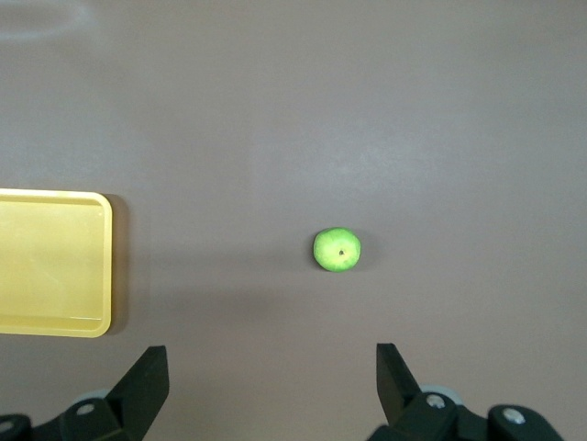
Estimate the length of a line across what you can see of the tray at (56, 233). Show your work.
Real size ~ 26.1 cm
Edge pixels: (55, 191), (55, 334)
Size in pixels = 334 - 191 = 143 px
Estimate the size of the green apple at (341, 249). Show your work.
Real size ~ 7.5 cm
Edge pixels: (314, 249), (359, 249)
Size in pixels = 359 - 314 = 45 px
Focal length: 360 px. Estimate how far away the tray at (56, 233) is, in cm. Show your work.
Distance = focal length * real size / size in pixels = 360 * 26.1 / 143 = 65.7 cm
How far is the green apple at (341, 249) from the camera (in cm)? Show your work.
Distance = focal length * real size / size in pixels = 360 * 7.5 / 45 = 60.0 cm
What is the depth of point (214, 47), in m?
0.625
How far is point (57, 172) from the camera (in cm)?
65.1
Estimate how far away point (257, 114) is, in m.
0.629
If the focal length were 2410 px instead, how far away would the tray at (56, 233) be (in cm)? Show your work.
Distance = focal length * real size / size in pixels = 2410 * 26.1 / 143 = 439.9 cm
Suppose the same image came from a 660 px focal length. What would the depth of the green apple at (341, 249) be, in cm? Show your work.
Distance = focal length * real size / size in pixels = 660 * 7.5 / 45 = 110.0 cm
